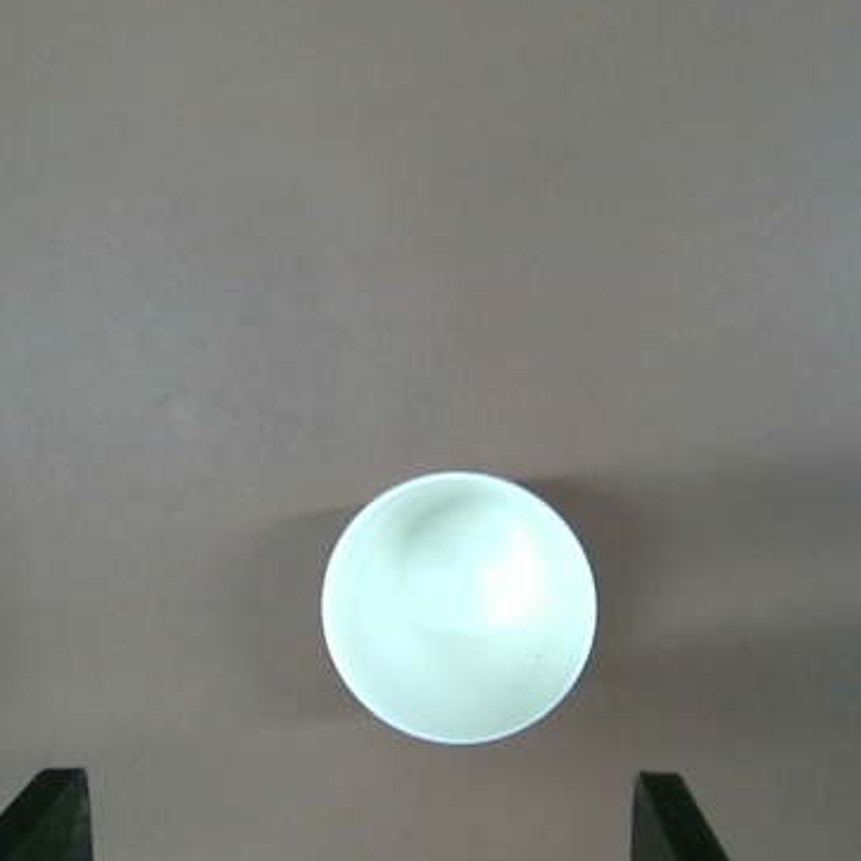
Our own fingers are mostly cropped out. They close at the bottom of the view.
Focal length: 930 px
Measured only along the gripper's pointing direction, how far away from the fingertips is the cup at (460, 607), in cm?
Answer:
About 17.3 cm.
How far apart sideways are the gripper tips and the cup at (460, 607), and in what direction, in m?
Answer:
Right 0.025 m.
